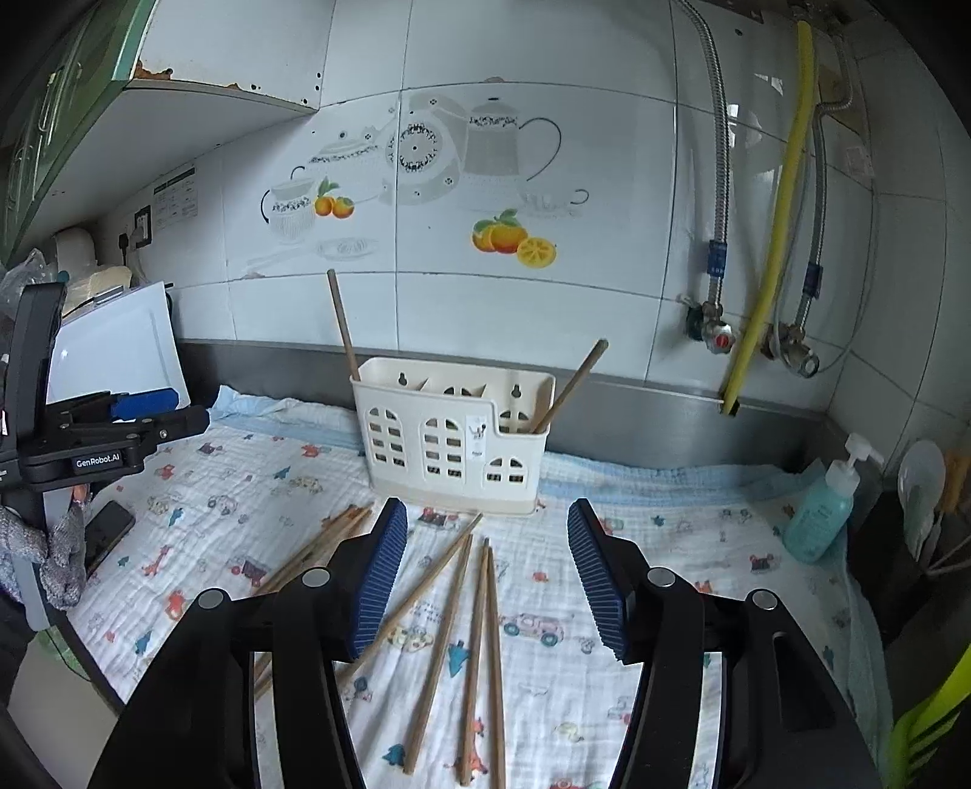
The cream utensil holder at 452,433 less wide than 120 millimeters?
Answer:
No
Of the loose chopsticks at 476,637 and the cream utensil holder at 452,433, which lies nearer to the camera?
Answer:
The nearer one is the loose chopsticks.
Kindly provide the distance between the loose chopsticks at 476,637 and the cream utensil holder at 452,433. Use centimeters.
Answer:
18.2 centimeters or so.
